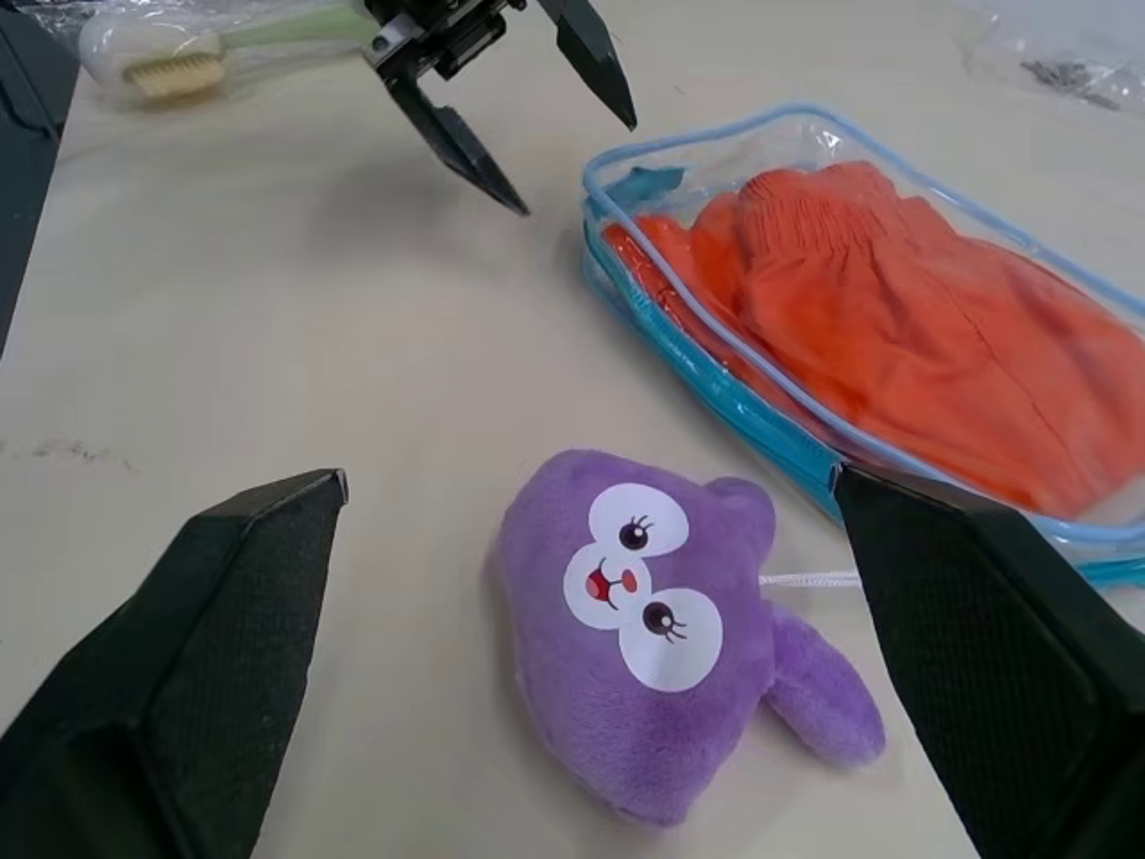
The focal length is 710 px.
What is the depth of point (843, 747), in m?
0.183
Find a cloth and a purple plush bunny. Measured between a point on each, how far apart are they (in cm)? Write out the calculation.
Cloth: at (940, 340), depth ≈ 27.4 cm
Purple plush bunny: at (653, 648), depth ≈ 16.7 cm
Difference across the image ≈ 15.4 cm
Depth difference = 27.4 − 16.7 = 10.7 cm
Straight-line distance = √(difference across the image² + depth difference²) = √(15.4² + 10.7²) = 18.8 cm
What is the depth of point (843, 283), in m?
0.288
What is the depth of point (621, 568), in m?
0.178
